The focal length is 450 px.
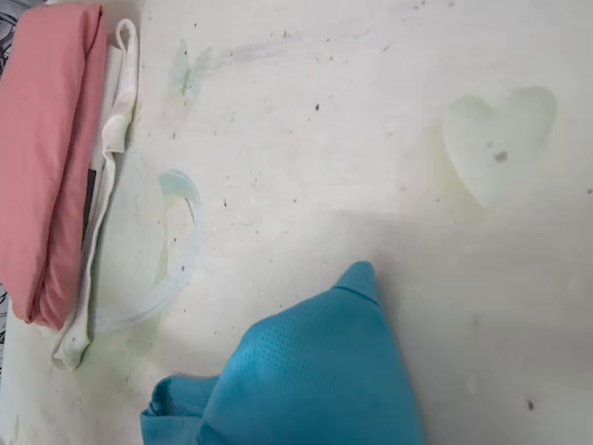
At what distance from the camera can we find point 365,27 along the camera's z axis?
0.185 meters

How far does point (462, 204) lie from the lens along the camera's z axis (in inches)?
5.80

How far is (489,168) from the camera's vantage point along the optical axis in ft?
0.469

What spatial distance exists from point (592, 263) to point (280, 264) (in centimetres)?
12.1

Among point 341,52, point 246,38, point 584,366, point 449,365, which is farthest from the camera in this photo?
point 246,38

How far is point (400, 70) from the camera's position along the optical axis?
0.558ft

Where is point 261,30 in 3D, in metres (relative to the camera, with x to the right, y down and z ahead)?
(-0.018, -0.090, 0.233)

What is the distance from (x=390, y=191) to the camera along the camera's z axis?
167 millimetres

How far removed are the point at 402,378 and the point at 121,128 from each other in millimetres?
271

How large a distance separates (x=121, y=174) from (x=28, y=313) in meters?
0.128

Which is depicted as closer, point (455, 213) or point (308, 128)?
point (455, 213)

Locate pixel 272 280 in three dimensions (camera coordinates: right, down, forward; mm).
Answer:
(-12, 26, 208)

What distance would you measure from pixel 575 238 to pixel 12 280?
0.395 metres

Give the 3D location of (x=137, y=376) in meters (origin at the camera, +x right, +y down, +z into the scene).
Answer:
(-0.108, 0.097, 0.292)

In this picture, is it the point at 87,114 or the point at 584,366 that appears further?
the point at 87,114

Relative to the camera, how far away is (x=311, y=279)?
19.0 centimetres

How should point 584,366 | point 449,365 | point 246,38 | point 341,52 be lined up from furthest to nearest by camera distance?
point 246,38
point 341,52
point 449,365
point 584,366

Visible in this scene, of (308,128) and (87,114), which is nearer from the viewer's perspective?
(308,128)

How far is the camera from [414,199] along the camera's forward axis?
160 millimetres

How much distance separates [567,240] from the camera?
0.125 meters

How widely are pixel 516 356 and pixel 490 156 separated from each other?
57 millimetres

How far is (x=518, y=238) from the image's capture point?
134 millimetres

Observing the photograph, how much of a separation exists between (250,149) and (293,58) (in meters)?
0.046
